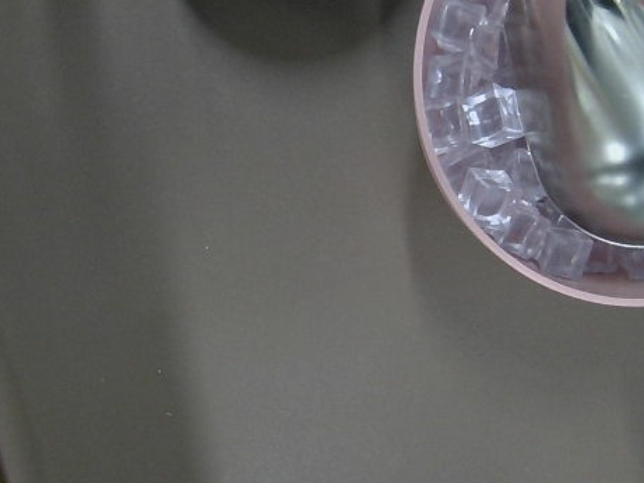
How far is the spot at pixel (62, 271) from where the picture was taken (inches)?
14.3 in, roughly.
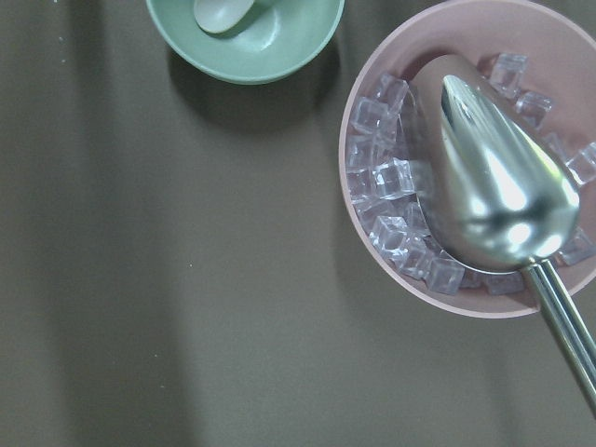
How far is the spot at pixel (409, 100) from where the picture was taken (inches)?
11.9 in, roughly.
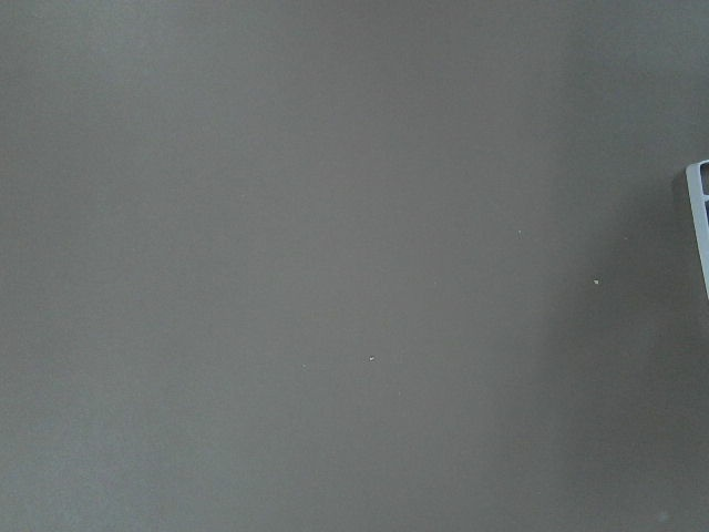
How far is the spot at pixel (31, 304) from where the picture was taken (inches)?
15.5 in, roughly.
